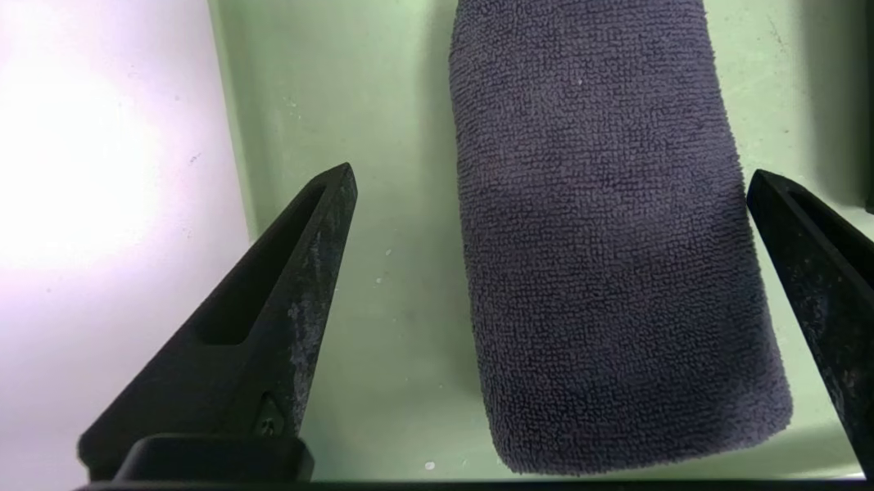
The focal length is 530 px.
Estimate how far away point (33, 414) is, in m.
0.158
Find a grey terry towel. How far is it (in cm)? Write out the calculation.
Pixel: (628, 354)
Endpoints: (461, 221), (737, 161)
Apparent span = √((737 - 461)² + (221 - 161)²) = 282 px
Physical span ≈ 6.5 cm
Depth = focal length × physical span / apparent span = 530 × 6.5 / 282 = 12.2 cm
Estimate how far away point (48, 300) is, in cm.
15.8
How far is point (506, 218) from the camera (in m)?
0.116
